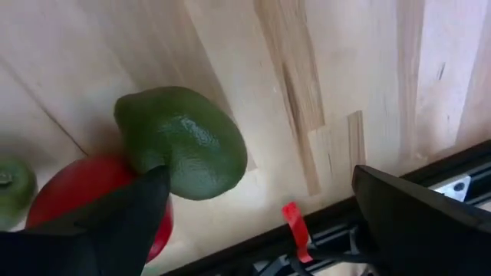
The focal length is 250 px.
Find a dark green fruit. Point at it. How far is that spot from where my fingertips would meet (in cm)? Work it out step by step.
Where the fingertips would meet: pixel (269, 179), depth: about 10.9 cm
Dark green fruit: pixel (181, 134), depth: about 11.9 cm
Ahead = object depth - fingertip depth = 11.9 - 10.9 = 1.0 cm
Right of the fingertips: about -4.1 cm
Down from the fingertips: about -2.0 cm
Distance = sqrt(ahead^2 + right^2 + down^2) = sqrt(1.0^2 + (-4.1)^2 + (-2.0)^2) = 4.7 cm
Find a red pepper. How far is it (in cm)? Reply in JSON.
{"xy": [94, 175], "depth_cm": 12.6}
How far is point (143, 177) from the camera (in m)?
0.092
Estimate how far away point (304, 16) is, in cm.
13.9
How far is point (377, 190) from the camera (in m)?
0.090
